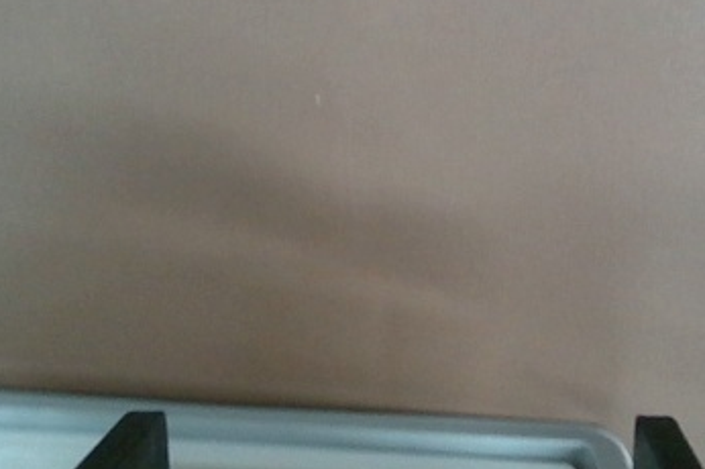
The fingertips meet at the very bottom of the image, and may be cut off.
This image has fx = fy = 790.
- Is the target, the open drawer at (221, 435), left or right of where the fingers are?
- left
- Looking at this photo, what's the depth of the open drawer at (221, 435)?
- about 27.3 centimeters
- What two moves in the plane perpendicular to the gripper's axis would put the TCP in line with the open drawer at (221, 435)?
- 6.9 centimeters to the left, then 4.2 centimeters down
